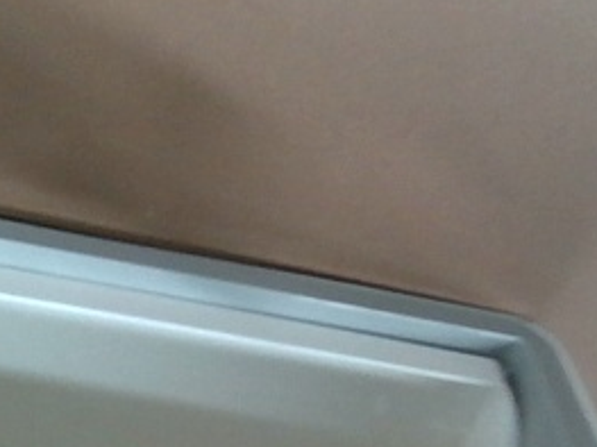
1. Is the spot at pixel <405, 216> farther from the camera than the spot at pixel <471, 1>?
Yes.
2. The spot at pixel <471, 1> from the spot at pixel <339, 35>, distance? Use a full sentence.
Between the spot at pixel <471, 1> and the spot at pixel <339, 35>, the distance is 32 mm.
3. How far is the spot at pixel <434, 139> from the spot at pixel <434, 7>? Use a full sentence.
As the crow flies, the spot at pixel <434, 139> to the spot at pixel <434, 7> is 35 mm.
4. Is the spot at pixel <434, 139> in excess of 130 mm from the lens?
Yes.
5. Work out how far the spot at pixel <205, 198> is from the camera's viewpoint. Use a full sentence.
The spot at pixel <205, 198> is at a depth of 240 mm.
